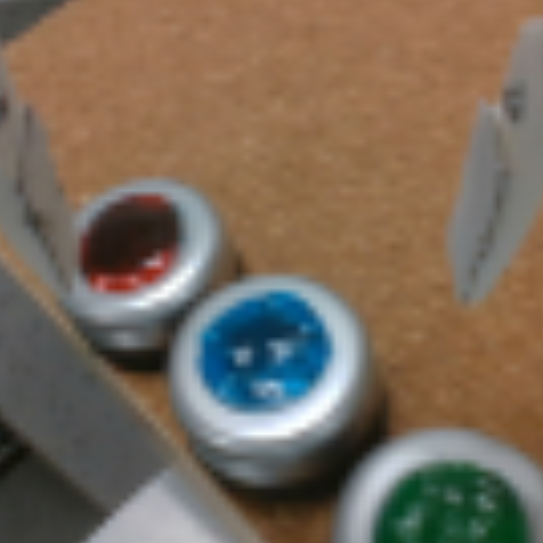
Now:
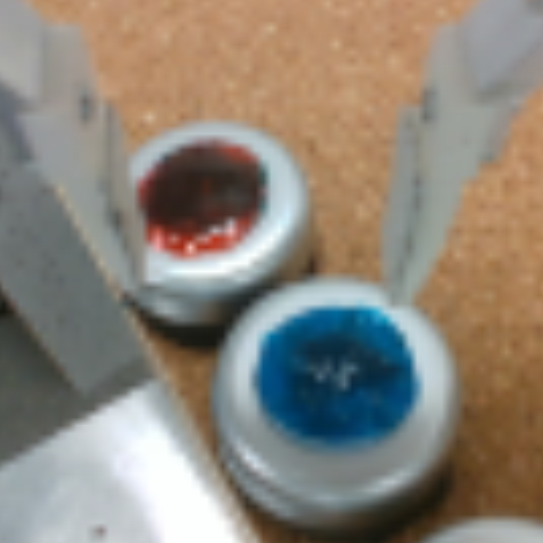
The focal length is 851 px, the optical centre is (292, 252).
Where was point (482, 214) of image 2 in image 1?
[375, 209]
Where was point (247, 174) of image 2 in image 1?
[165, 215]
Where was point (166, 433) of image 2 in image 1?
[187, 511]
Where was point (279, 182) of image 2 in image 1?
[193, 216]
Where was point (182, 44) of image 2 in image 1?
[104, 134]
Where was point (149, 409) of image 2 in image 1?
[167, 492]
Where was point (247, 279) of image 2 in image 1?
[181, 298]
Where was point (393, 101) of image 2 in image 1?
[286, 137]
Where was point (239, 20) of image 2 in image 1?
[148, 104]
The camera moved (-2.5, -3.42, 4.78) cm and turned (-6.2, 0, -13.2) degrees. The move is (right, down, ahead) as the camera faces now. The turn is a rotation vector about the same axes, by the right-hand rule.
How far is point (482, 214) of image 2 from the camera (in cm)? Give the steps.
Match in image 1: (375, 209)
Lens distortion: small
With the camera's turn undone = (375, 209) rotated by (6.2, 0, 13.2) degrees = (394, 137)
Parallax in x = 394 - 482 = -88 px
Pixels from centre = 394 - 292 = 102 px
Depth = (focal length * move right - pixels from centre * move ahead) / parallax = (851 * (-2.5) - 102 * 4.78) / (-88) = (-2127.5 - 487.56) / (-88) = -2615.06 / (-88) = 29.7 cm
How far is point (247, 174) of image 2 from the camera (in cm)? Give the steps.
Match in image 1: (165, 215)
Lens distortion: small
With the camera's turn undone = (165, 215) rotated by (6.2, 0, 13.2) degrees = (186, 94)
Parallax in y = 94 - 174 = -80 px
Pixels from centre = 94 - 252 = -158 px
Depth = (focal length * move down - pixels from centre * move ahead) / parallax = (851 * (-3.42) - (-158) * 4.78) / (-80) = (-2910.42 - (-755.24)) / (-80) = -2155.18 / (-80) = 26.9 cm
